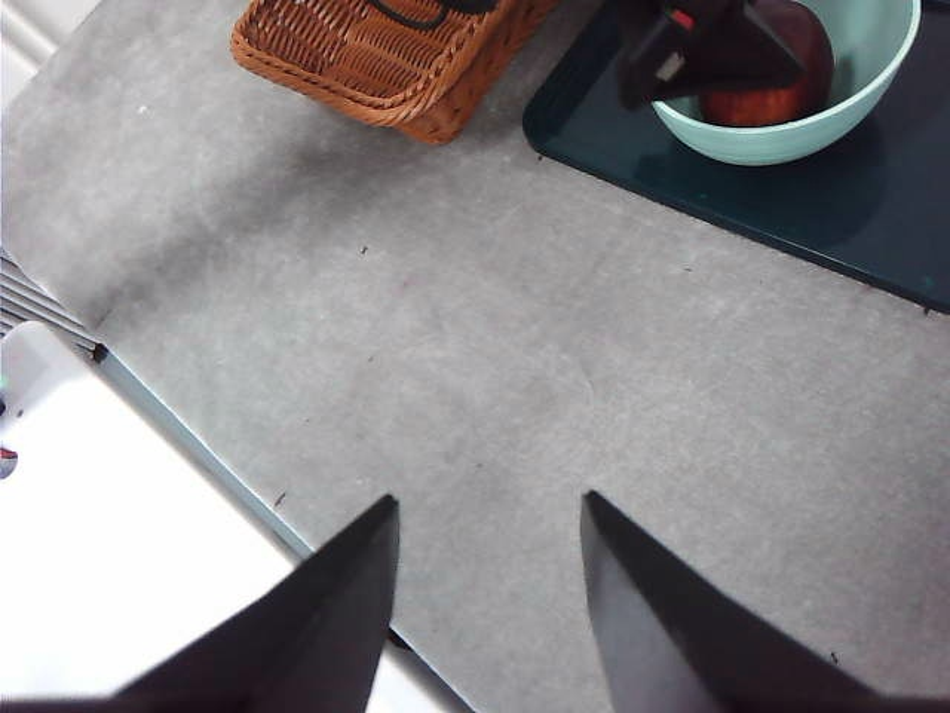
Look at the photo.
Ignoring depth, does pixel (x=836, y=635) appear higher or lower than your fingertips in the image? Lower.
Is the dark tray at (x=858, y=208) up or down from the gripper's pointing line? Up.
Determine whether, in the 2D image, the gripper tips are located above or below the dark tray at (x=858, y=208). Below.
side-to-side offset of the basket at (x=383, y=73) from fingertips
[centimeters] 7.1 cm to the left.
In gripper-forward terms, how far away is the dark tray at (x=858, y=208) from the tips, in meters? 0.211 m.
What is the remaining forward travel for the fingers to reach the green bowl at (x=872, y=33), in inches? 9.2 in.
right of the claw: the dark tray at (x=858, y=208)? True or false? True.
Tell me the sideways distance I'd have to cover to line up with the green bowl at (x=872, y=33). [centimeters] 17.6 cm to the right.
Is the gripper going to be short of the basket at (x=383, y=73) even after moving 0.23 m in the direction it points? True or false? True.
